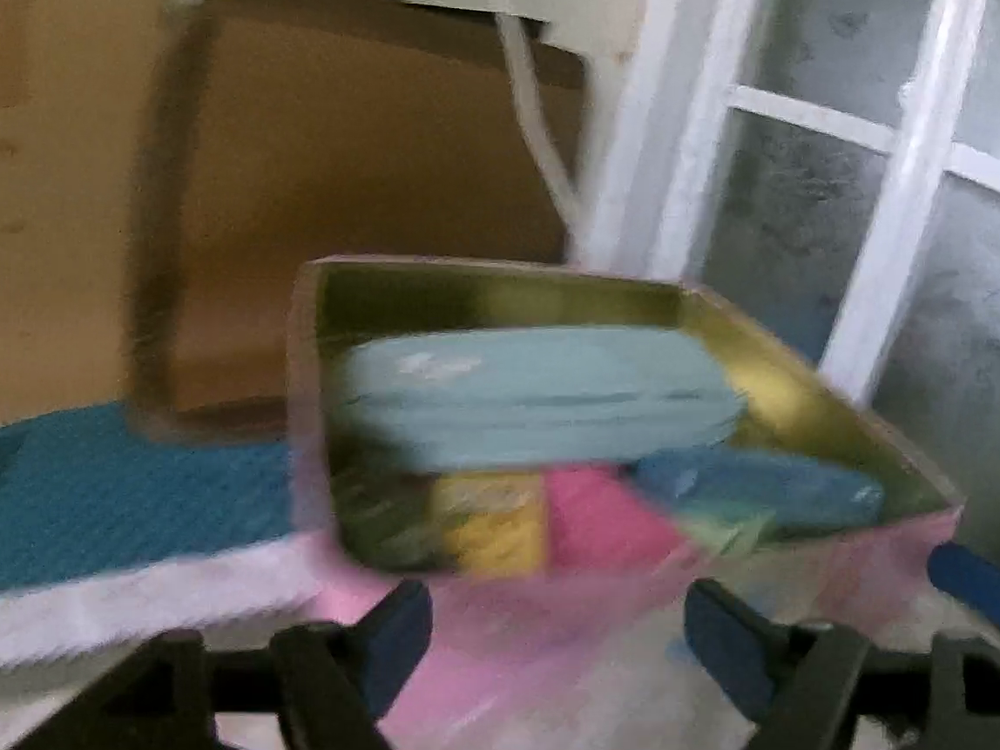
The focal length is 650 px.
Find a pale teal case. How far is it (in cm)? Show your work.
Position in the image: (537, 397)
Edges: (332, 408), (732, 388)
Span in pixels = sqrt((732 - 332)^2 + (408 - 388)^2) = 400 px
Real span: about 21.3 cm
Distance from the camera = focal length * real span / span in pixels = 650 * 21.3 / 400 = 34.6 cm
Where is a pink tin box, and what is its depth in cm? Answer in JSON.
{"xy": [638, 604], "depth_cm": 20.0}
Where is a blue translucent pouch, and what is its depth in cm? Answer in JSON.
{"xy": [759, 493], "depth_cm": 28.9}
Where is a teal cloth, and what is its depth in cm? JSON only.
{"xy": [84, 506], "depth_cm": 25.0}
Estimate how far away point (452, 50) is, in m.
0.397
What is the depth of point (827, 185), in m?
0.458
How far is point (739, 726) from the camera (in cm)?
22.5
